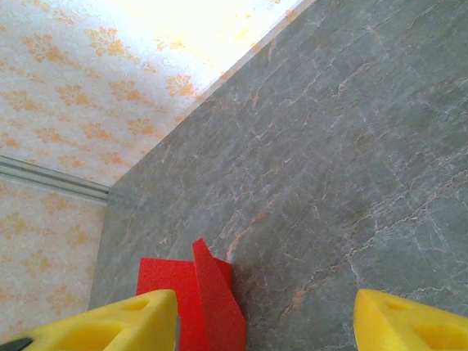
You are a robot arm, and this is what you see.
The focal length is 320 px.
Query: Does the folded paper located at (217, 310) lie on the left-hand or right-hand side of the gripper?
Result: Left
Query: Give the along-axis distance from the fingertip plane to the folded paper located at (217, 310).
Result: Roughly 0.15 m
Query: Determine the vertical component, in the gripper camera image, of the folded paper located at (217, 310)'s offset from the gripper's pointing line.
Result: 0.16 m down
